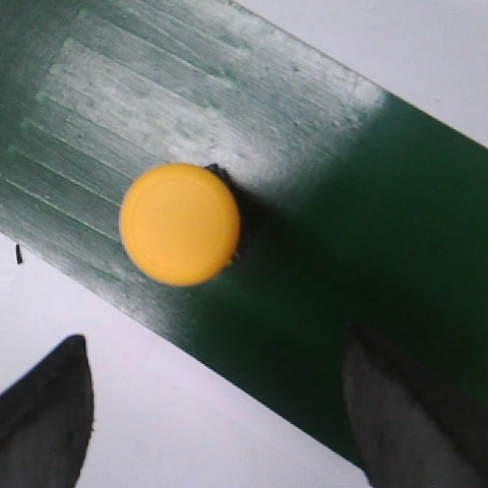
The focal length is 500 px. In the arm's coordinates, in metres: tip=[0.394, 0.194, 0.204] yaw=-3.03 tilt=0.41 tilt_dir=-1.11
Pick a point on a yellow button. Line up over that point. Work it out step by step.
Yellow button: pixel (180, 218)
Where the gripper would land: (255, 306)
Error right in the picture ≈ -0.016 m
Error up in the picture ≈ 0.037 m
Picture right, in the arm's axes = (cos(yaw), sin(yaw)) = (cos(-3.03), sin(-3.03)) = (-0.994, -0.111)
Picture up, in the arm's axes = (-sin(yaw), cos(yaw)) = (0.111, -0.994)
Move = error right · picture right + error up · picture up = -0.016 · (-0.994, -0.111) + 0.037 · (0.111, -0.994) = (0.020, -0.035) m
Goal = tip + move = (0.394, 0.194) + (0.020, -0.035) = (0.414, 0.159) m
Length of the move = √(0.020² + (-0.035)²) = 0.040 m
Lined up before the move (within 0.02 m)? 0.040 ≥ 0.02, so no
